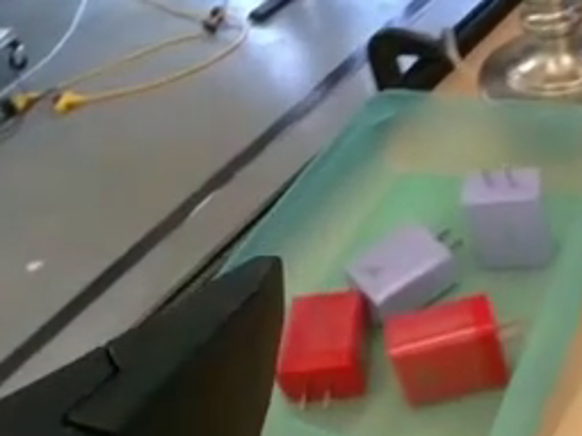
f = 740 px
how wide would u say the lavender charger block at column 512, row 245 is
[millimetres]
45 millimetres
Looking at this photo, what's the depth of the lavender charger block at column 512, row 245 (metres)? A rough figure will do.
0.44 metres
